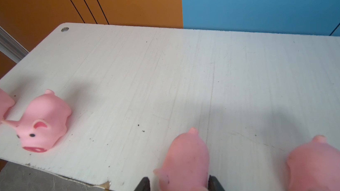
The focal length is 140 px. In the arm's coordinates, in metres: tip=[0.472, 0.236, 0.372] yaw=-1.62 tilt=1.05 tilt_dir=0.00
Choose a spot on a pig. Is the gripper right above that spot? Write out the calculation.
Pig: pixel (183, 172)
Going straight down, the gripper lands at: (177, 183)
Offset right in the picture: about 0.006 m
Offset up in the picture: about 0.004 m
Picture right, in the arm's axes = (cos(yaw), sin(yaw)) = (cos(-1.62), sin(-1.62)) = (-0.049, -0.999)
Picture up, in the arm's axes = (-sin(yaw), cos(yaw)) = (0.999, -0.049)
Move = offset right * picture right + offset up * picture up = 0.006 * (-0.049, -0.999) + 0.004 * (0.999, -0.049) = (0.004, -0.006) m
New position = tip + move = (0.472, 0.236) + (0.004, -0.006) = (0.476, 0.230) m
Length of the move = sqrt(0.004^2 + (-0.006)^2) = 0.007 m
Lined up (within 0.02 m)? 0.007 < 0.02, so yes
